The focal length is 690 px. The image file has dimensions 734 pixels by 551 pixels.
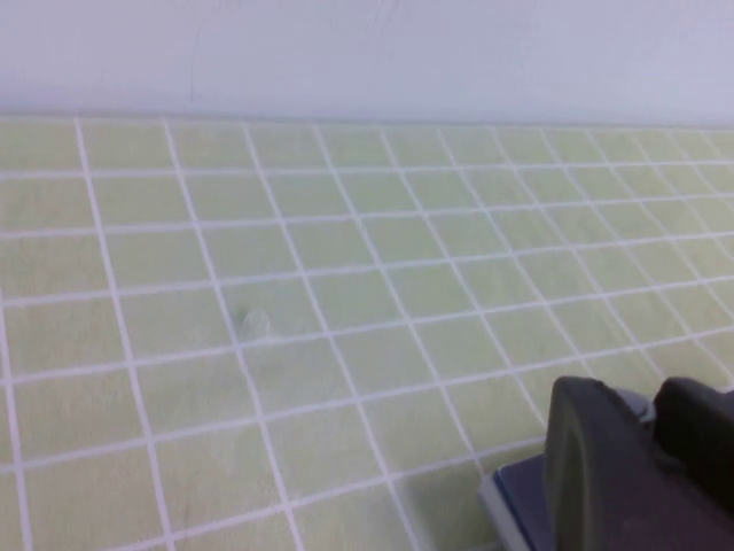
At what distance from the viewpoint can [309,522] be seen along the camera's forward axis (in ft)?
0.93

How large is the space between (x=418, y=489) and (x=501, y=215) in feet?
0.70

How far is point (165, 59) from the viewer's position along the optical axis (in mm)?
401

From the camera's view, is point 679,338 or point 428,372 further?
point 679,338

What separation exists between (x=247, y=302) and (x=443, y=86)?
0.785ft

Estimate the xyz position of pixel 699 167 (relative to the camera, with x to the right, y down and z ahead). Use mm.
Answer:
(281, -98, 580)

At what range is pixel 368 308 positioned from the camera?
0.37 metres

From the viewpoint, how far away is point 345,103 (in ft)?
1.55

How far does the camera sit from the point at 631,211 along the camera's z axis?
1.661 ft

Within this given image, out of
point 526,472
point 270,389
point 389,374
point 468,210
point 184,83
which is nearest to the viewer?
point 526,472

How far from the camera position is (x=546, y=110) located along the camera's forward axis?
21.74 inches

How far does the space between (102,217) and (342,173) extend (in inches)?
5.88

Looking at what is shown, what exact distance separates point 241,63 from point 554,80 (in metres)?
0.25

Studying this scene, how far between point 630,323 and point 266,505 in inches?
10.07

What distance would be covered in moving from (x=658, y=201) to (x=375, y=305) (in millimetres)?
275

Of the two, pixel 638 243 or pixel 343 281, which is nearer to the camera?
pixel 343 281

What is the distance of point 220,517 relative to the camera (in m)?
0.28

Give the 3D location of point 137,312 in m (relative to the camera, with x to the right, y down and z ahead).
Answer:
(-0.104, 0.013, 0.325)

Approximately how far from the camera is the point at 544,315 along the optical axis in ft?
1.34

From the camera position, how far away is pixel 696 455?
9.2cm

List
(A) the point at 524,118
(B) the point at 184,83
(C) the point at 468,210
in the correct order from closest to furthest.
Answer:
(B) the point at 184,83, (C) the point at 468,210, (A) the point at 524,118

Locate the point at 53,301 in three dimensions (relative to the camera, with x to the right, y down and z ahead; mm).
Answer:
(-138, 7, 316)

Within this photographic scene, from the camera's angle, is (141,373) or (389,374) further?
(389,374)
